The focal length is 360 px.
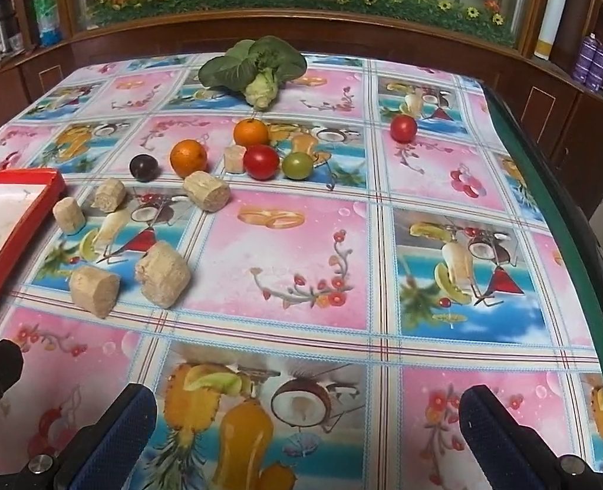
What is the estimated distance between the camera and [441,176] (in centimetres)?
34.4

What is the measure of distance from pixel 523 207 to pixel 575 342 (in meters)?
0.16

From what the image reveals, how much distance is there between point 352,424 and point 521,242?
22.7cm

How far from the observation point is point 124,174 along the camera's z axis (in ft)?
1.07

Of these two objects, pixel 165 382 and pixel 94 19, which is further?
pixel 94 19

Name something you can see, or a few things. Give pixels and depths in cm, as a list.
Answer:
- dark plum (145, 166): 30.5 cm
- colourful patterned tablecloth (456, 253): 26.9 cm
- red-rimmed tray (14, 180): 29.8 cm

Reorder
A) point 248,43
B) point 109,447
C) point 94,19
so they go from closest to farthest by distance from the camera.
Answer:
1. point 109,447
2. point 248,43
3. point 94,19

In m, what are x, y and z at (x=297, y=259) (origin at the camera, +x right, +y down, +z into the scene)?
(-0.003, 0.010, 0.257)

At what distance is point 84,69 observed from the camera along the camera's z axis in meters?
0.57

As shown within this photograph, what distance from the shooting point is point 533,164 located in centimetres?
38.8

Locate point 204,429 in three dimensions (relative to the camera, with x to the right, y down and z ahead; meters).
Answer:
(-0.052, 0.097, 0.170)

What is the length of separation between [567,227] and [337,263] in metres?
0.26

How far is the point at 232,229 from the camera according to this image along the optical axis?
27.6cm

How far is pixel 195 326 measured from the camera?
215 mm

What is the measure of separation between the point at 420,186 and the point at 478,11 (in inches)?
45.12

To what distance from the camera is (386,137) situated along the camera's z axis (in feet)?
1.28

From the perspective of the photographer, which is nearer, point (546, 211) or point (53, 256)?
point (53, 256)

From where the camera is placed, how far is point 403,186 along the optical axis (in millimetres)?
326
